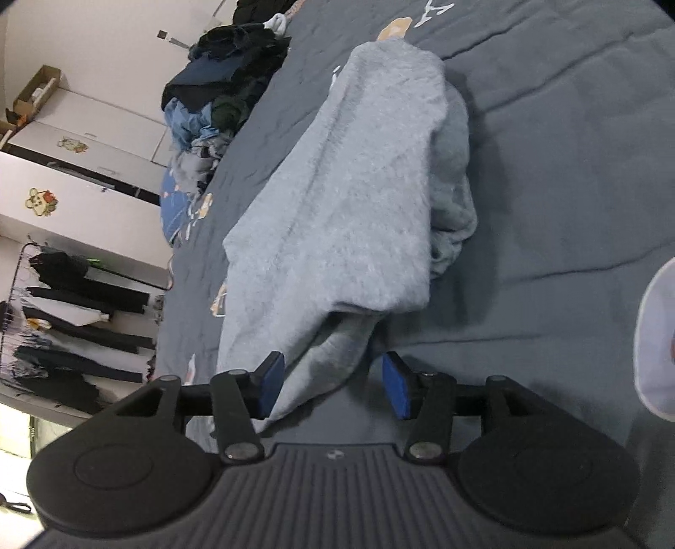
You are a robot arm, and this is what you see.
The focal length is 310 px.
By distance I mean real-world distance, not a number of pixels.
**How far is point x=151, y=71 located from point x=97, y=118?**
Approximately 58.4 cm.

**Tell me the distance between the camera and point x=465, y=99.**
Approximately 18.4 cm.

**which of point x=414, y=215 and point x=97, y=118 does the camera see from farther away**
Point x=97, y=118.

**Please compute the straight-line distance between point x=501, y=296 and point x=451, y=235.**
Approximately 4.1 cm.

